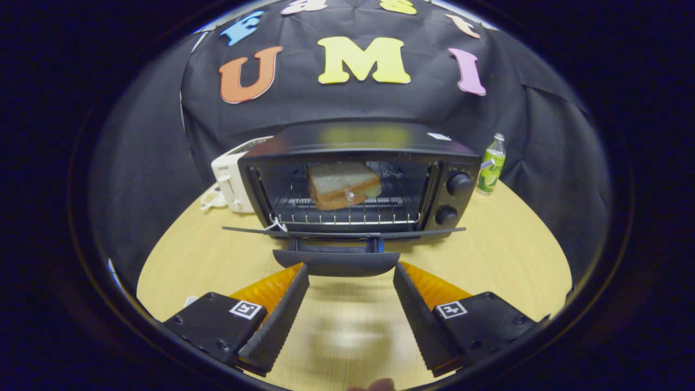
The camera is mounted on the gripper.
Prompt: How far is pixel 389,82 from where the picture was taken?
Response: I'd estimate 500 mm.

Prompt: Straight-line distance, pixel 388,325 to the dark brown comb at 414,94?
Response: I don't see a dark brown comb.

